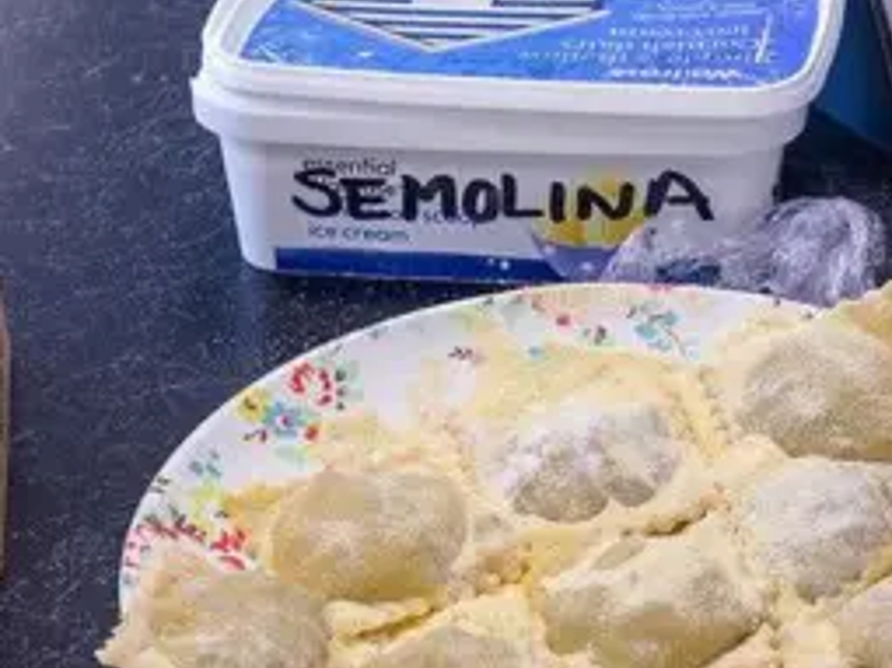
Figure out the length of the square ravioli near column 379, row 526. [cm] Round it. 8 cm
How much distance separates the camera from the square ravioli near column 379, row 526 in cm? Round it. 92 cm
